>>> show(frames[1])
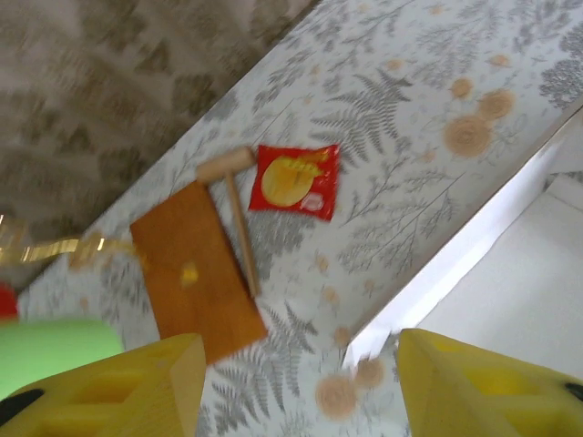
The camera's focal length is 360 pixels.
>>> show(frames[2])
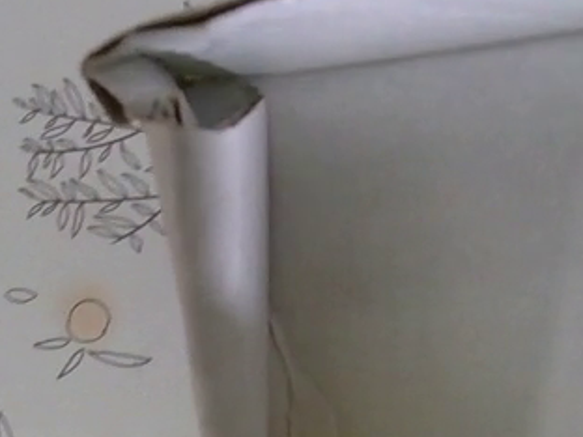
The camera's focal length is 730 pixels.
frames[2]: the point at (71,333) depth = 132 mm
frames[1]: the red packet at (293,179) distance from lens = 399 mm
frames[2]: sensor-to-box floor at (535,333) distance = 116 mm
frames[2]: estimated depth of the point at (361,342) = 118 mm
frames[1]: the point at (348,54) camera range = 432 mm
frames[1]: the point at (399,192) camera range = 370 mm
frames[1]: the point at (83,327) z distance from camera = 232 mm
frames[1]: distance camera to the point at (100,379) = 71 mm
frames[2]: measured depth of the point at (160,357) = 130 mm
